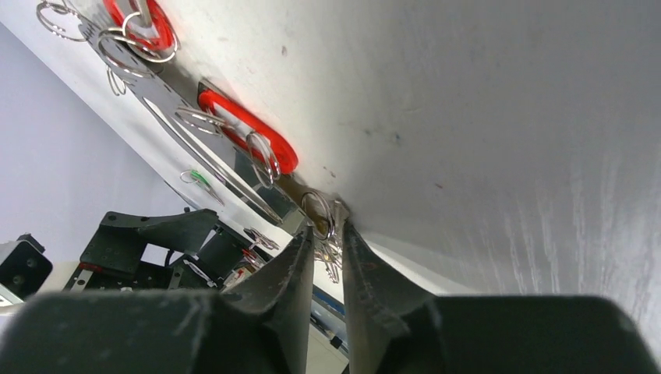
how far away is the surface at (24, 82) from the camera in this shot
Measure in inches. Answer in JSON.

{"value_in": 22.4}

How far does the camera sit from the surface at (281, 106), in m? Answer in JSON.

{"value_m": 0.104}

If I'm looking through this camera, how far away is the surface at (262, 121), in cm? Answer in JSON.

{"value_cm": 12.2}

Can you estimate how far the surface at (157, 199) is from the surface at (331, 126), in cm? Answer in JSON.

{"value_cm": 77.7}

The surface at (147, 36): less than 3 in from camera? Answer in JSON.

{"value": false}

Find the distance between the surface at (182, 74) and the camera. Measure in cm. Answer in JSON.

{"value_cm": 13.8}

